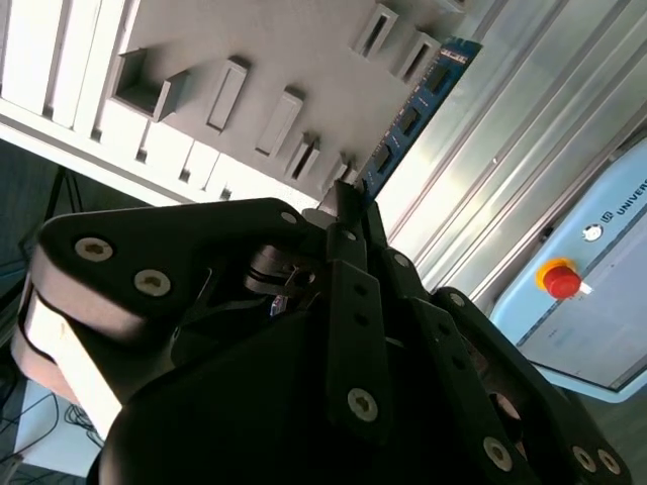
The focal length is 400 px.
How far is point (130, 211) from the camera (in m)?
0.088
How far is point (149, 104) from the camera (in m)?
0.297
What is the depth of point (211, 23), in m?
0.289
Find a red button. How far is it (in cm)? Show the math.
Pixel: (562, 283)
Opposite edges: (549, 270), (575, 296)
Size in the image = sqrt((575 - 549)^2 + (296 - 270)^2) = 37 px
Physical size ≈ 3.1 cm
Depth = focal length * physical size / size in the image = 400 * 3.1 / 37 = 33.5 cm
